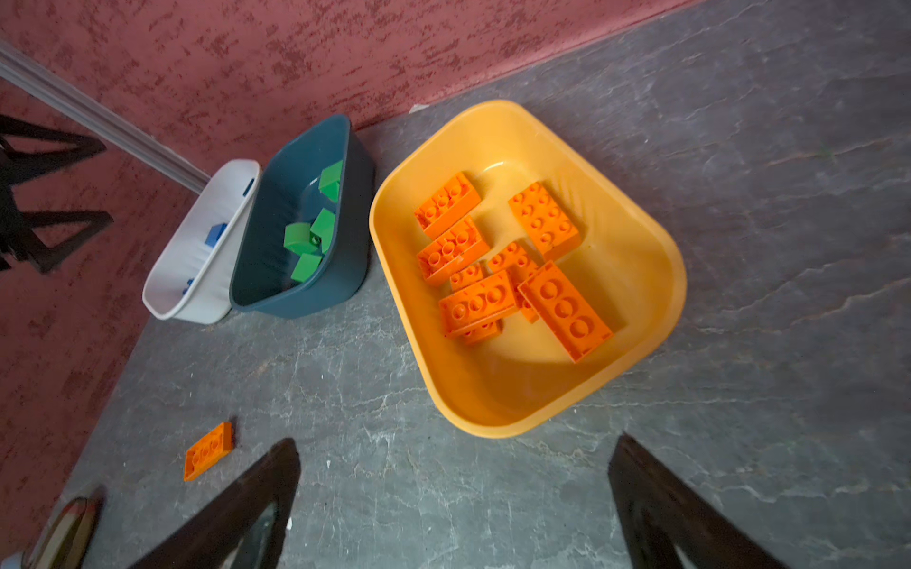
Query: To center the gripper on the orange lego at (548, 291), go left or right?
[A] right [B] left
Result: A
Query: To center the gripper on the yellow container at (501, 384), go left or right?
[A] left [B] right
Result: B
